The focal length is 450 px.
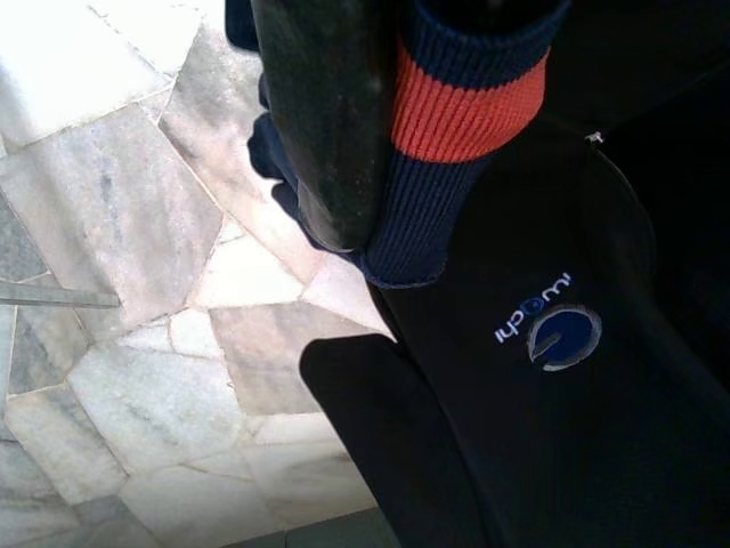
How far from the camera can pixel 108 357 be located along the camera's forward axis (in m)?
0.78

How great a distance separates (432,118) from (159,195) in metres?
0.70

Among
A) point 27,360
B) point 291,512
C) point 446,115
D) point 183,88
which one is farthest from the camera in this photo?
point 291,512

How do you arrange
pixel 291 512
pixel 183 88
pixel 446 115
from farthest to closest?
pixel 291 512 → pixel 183 88 → pixel 446 115

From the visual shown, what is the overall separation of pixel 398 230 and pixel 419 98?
21 mm

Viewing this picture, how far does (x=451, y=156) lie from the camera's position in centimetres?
6.2

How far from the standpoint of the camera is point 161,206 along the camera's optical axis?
26.81 inches

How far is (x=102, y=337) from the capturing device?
76.4 cm

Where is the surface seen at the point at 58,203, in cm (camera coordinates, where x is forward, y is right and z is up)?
(65.7, -44.6, 11.4)

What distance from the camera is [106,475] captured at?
0.89 metres

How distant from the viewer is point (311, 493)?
39.51 inches

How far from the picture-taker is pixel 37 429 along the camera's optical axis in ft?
2.71

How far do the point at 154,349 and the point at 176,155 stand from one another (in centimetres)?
34.3

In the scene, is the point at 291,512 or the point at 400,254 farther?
the point at 291,512

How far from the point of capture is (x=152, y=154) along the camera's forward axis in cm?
64.6

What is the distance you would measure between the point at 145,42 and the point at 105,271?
34.4 cm

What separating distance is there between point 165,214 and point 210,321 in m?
0.20

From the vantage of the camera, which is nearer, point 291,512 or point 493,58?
point 493,58

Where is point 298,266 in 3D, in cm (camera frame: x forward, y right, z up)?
(76.2, -11.1, 2.6)

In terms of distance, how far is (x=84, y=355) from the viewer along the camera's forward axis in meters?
0.78

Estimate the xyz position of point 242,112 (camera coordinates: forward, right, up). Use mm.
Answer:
(640, -173, 239)

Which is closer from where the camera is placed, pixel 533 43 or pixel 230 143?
pixel 533 43

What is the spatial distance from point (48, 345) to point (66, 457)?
25.1 cm
